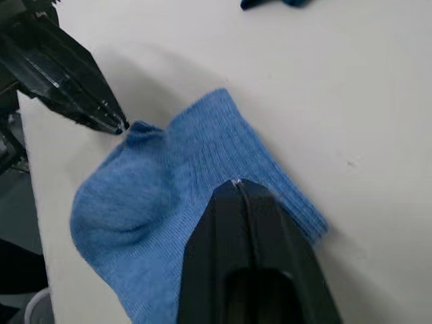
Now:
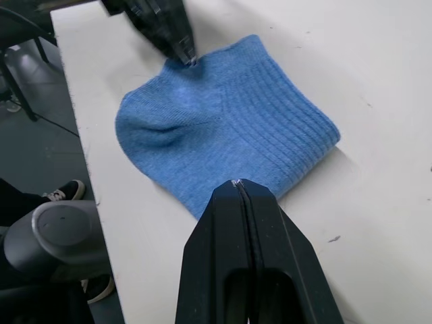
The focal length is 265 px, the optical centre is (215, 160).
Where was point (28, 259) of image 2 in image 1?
out of view
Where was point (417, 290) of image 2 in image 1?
out of view
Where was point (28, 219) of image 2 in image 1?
[19, 317]
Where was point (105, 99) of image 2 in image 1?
[66, 190]
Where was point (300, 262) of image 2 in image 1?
on the gripper
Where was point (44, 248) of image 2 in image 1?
out of view
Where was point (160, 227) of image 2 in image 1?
out of view
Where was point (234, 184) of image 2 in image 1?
on the gripper
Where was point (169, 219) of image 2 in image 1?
out of view
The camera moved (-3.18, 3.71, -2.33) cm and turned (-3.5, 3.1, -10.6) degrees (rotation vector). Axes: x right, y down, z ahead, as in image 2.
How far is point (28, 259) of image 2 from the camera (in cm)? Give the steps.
In image 1: out of view, so can't triangulate
Depth by eye: about 26.5 cm
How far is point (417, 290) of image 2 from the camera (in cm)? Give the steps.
In image 1: out of view, so can't triangulate
Depth by eye: about 10.1 cm
